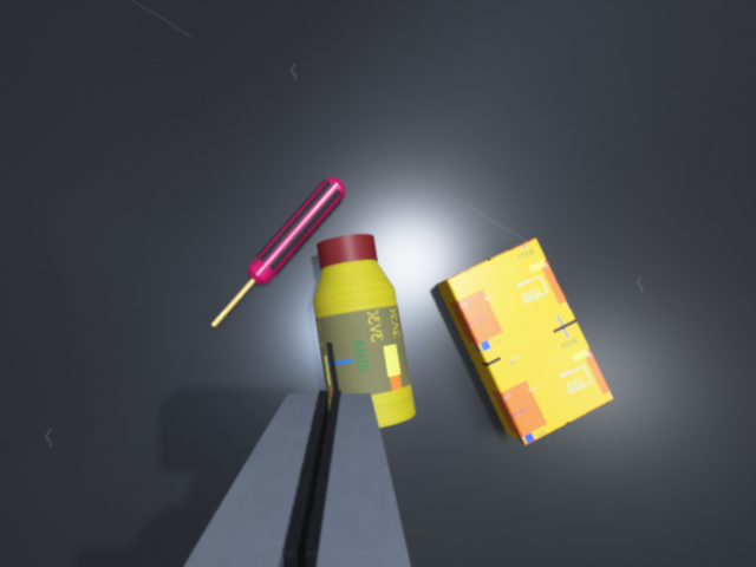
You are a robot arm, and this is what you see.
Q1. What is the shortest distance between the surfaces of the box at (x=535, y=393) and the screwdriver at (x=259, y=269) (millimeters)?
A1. 70

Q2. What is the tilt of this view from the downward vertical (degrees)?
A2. 7

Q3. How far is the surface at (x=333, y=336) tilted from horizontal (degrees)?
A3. 40

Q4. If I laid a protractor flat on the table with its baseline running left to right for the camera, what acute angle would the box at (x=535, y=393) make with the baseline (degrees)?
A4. 65

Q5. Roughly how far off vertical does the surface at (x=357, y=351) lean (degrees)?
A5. 80

